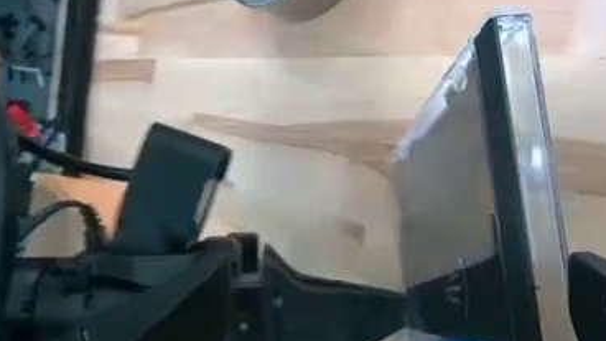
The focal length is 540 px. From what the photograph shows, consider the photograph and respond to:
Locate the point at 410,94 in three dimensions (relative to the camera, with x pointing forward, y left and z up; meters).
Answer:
(0.254, -0.052, 0.036)

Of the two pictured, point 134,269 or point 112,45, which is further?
point 112,45

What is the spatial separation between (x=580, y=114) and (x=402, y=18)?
0.11 m

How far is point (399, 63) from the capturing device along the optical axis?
261mm

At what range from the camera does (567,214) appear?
0.19 m

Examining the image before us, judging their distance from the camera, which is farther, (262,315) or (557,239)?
(262,315)

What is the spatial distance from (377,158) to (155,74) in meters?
0.31

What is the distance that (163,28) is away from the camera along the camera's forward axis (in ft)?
1.65

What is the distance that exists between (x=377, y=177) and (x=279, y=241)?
9.5 centimetres

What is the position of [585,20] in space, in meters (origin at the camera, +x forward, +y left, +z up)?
(0.186, -0.102, 0.055)

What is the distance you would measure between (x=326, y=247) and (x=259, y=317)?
14.4 cm

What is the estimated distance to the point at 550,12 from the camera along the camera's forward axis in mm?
197

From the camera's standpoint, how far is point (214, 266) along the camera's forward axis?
101 mm

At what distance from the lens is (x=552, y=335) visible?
0.10 meters

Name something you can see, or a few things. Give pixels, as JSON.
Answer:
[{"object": "clear-silvery case", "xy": [486, 262]}]

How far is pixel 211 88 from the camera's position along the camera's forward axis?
42.2 cm

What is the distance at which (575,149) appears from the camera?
0.610 feet
